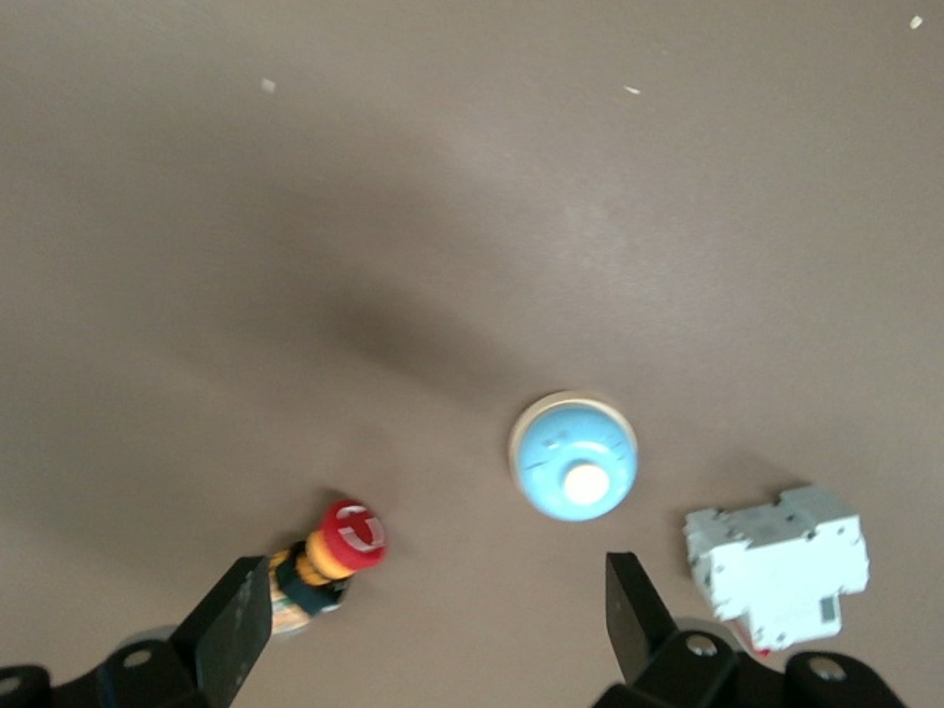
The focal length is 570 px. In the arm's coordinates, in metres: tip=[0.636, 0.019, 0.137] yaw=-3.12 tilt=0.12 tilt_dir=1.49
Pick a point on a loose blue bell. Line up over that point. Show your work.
Loose blue bell: at (574, 457)
Spot straight below the gripper: (455, 411)
Gap right in the image ≈ 0.057 m
Gap up in the image ≈ -0.011 m
Image right, in the arm's axes = (cos(yaw), sin(yaw)) = (cos(-3.12), sin(-3.12)) = (-1.000, -0.022)
Image up, in the arm's axes = (-sin(yaw), cos(yaw)) = (0.022, -1.000)
Move = gap right * image right + gap up * image up = 0.057 * (-1.000, -0.022) + (-0.011) * (0.022, -1.000) = (-0.057, 0.010) m
Goal = tip + move = (0.636, 0.019) + (-0.057, 0.010) = (0.579, 0.029) m
Distance to move = sqrt((-0.057)^2 + 0.010^2) = 0.058 m
Lined up already (within 0.02 m)? 0.058 >= 0.02, so no
